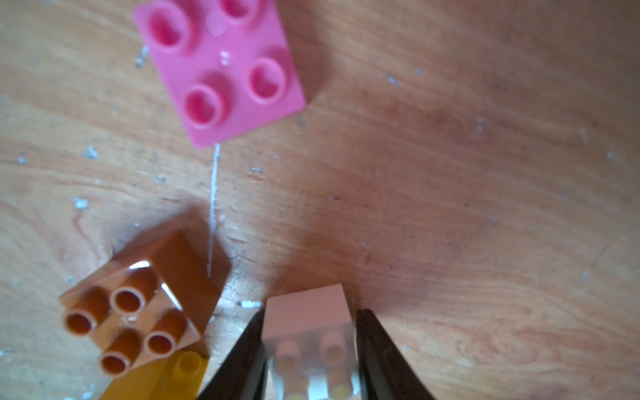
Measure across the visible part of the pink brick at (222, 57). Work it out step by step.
True span ≈ 3.2 cm
Edge pixels: (162, 80), (284, 34)
Apparent span = √((284 − 162)² + (80 − 34)²) = 130 px
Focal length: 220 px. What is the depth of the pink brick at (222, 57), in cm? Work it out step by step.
Distance = focal length × true span / apparent span = 220 × 3.2 / 130 = 5.4 cm
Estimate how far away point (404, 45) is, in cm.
7.6
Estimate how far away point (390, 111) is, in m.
0.081
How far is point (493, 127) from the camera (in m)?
0.085
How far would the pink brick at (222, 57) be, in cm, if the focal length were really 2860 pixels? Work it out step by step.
Distance = focal length × true span / apparent span = 2860 × 3.2 / 130 = 70.4 cm
